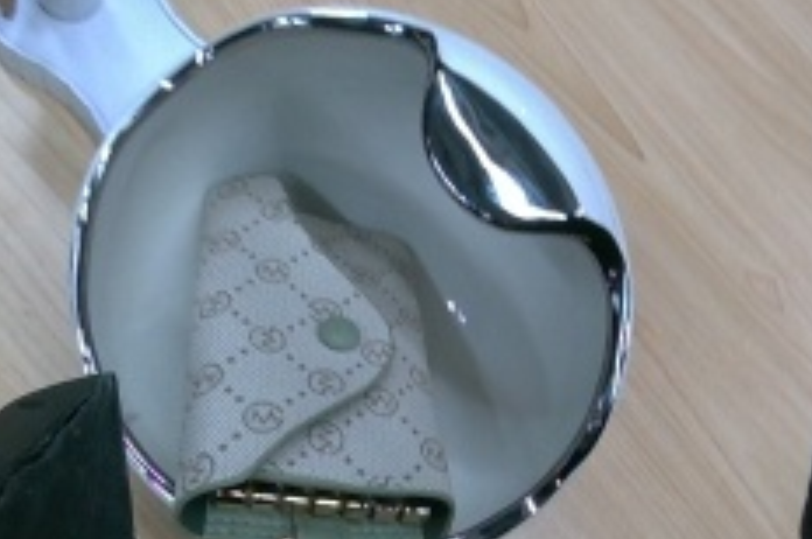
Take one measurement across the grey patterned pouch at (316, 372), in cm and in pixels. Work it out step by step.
True size ~ 5.6 cm
Opposite edges: (192, 363), (429, 381)
Apparent size = sqrt((429 - 192)**2 + (381 - 363)**2) = 238 px
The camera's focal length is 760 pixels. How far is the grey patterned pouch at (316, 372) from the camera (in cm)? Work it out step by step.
Depth = focal length * true size / apparent size = 760 * 5.6 / 238 = 17.9 cm
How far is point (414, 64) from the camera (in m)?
0.17
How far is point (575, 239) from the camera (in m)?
0.17
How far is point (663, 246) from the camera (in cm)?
30.2
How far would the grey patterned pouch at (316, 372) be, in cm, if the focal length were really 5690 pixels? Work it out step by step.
Depth = focal length * true size / apparent size = 5690 * 5.6 / 238 = 133.9 cm
